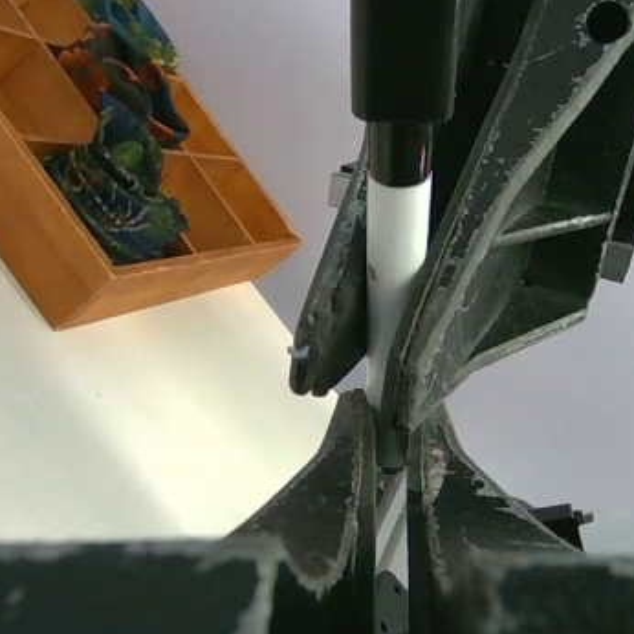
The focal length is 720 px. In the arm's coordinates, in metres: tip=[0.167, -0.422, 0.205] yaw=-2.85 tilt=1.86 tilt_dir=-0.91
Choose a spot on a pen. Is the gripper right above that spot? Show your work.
Pen: pixel (396, 244)
Spot straight below the gripper: (395, 408)
Error right in the image ≈ -0.034 m
Error up in the image ≈ -0.027 m (measured in the arm's xy plane; from this camera angle, the point appears above the landing spot)
Image right, in the arm's axes = (cos(yaw), sin(yaw)) = (cos(-2.85), sin(-2.85)) = (-0.958, -0.287)
Image up, in the arm's axes = (-sin(yaw), cos(yaw)) = (0.287, -0.958)
Move = error right * image right + error up * image up = -0.034 * (-0.958, -0.287) + (-0.027) * (0.287, -0.958) = (0.025, 0.036) m
Target = tip + move = (0.167, -0.422) + (0.025, 0.036) = (0.192, -0.386) m
Distance to move = sqrt(0.025^2 + 0.036^2) = 0.044 m
Lined up (within 0.02 m)? 0.044 >= 0.02, so no
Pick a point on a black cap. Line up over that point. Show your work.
Black cap: pixel (407, 6)
Spot straight below the gripper: (395, 408)
Error right in the image ≈ -0.058 m
Error up in the image ≈ -0.040 m (measured in the arm's xy plane; from this camera angle, the point appears above the landing spot)
Image right, in the arm's axes = (cos(yaw), sin(yaw)) = (cos(-2.85), sin(-2.85)) = (-0.958, -0.287)
Image up, in the arm's axes = (-sin(yaw), cos(yaw)) = (0.287, -0.958)
Move = error right * image right + error up * image up = -0.058 * (-0.958, -0.287) + (-0.040) * (0.287, -0.958) = (0.044, 0.055) m
Target = tip + move = (0.167, -0.422) + (0.044, 0.055) = (0.211, -0.367) m
Distance to move = sqrt(0.044^2 + 0.055^2) = 0.070 m
Already lined up (within 0.02 m)? 0.070 >= 0.02, so no
